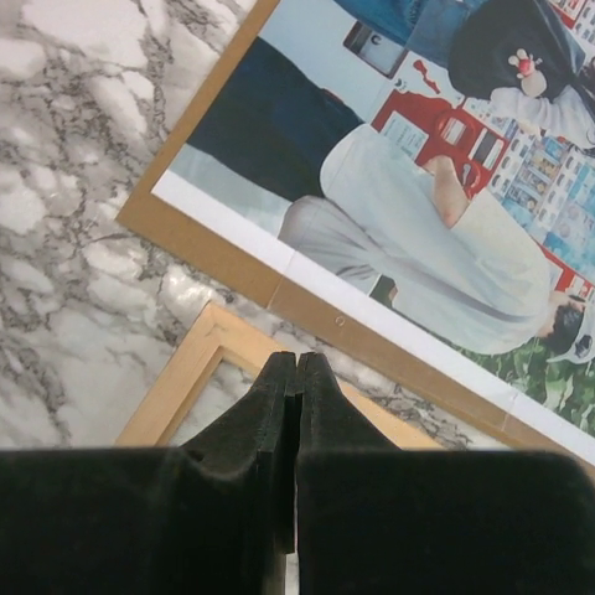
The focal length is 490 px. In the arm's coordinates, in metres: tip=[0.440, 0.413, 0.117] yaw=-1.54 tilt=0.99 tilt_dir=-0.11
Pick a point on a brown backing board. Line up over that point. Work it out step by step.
Brown backing board: at (148, 216)
Spot straight below the gripper: (268, 359)
Offset right in the picture ≈ -0.057 m
Offset up in the picture ≈ 0.068 m
Picture right, in the arm's axes = (cos(yaw), sin(yaw)) = (cos(-1.54), sin(-1.54)) = (0.031, -1.000)
Picture up, in the arm's axes = (-sin(yaw), cos(yaw)) = (1.000, 0.031)
Move = offset right × picture right + offset up × picture up = -0.057 × (0.031, -1.000) + 0.068 × (1.000, 0.031) = (0.066, 0.059) m
New position = tip + move = (0.440, 0.413) + (0.066, 0.059) = (0.506, 0.472) m
Length of the move = √(0.066² + 0.059²) = 0.089 m
Lined up before moving (within 0.02 m)? 0.089 ≥ 0.02, so no
